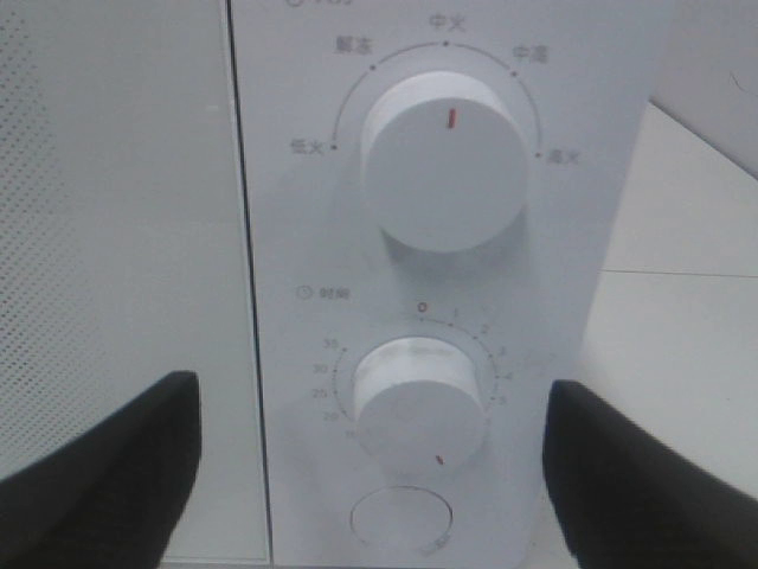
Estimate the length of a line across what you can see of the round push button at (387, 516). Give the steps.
Physical size ≈ 3.6 cm
Edges: (351, 512), (450, 525)
Size in the image = √((450 - 351)² + (525 - 512)²) = 100 px
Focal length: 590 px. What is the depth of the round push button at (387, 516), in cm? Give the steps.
Depth = focal length · physical size / size in the image = 590 · 3.6 / 100 = 21.2 cm
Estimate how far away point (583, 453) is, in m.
0.105
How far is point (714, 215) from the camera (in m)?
0.544
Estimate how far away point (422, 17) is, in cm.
12.4
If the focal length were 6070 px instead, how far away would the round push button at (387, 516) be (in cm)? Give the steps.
Depth = focal length · physical size / size in the image = 6070 · 3.6 / 100 = 218.5 cm
